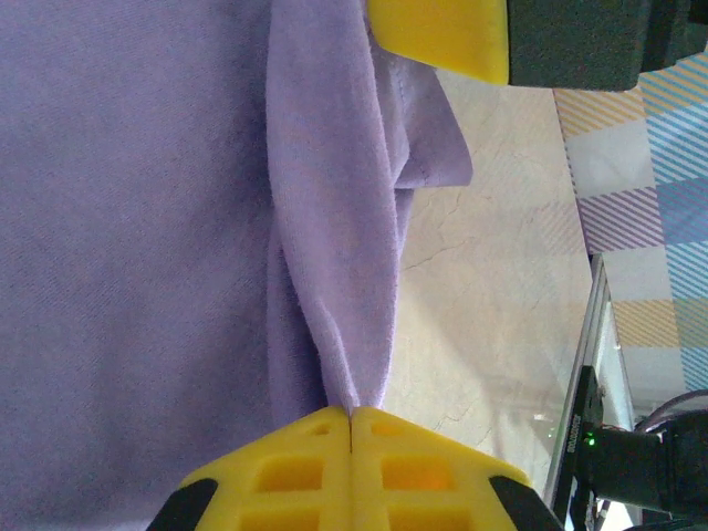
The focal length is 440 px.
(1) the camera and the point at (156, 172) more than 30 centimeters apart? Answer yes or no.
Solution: no
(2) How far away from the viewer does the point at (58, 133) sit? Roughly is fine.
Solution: Depth: 9 centimeters.
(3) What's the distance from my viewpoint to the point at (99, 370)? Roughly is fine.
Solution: 10 centimeters.
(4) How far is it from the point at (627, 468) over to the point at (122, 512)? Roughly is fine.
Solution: Roughly 41 centimeters.
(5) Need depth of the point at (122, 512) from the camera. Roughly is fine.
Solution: 10 centimeters or so.
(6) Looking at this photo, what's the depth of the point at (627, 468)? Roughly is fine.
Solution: About 36 centimeters.
